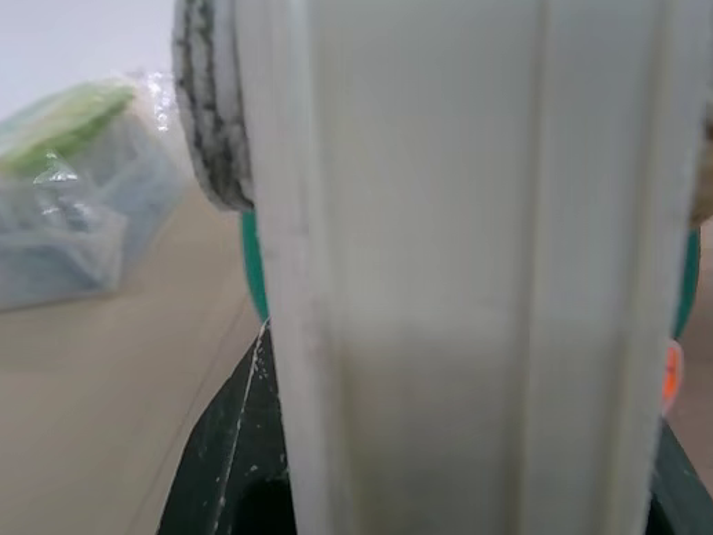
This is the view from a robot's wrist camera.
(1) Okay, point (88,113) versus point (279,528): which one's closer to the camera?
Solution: point (279,528)
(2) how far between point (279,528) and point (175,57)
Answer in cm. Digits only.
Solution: 5.3
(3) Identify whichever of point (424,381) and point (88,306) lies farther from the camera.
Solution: point (88,306)
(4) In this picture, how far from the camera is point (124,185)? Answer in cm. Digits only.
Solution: 51.4
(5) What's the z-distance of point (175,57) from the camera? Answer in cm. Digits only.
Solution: 5.8
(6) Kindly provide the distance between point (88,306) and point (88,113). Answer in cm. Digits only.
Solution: 19.7
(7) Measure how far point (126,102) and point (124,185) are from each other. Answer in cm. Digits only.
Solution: 10.5
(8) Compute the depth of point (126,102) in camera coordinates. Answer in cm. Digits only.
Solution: 56.0
